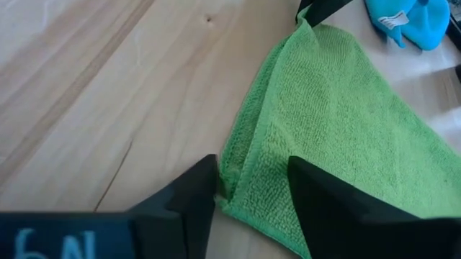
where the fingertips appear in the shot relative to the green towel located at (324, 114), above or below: below
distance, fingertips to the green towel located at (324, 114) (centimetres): 7.7
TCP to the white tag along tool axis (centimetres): 18.0
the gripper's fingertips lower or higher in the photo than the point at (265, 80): lower
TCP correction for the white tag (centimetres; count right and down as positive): (+17.2, -7.8)
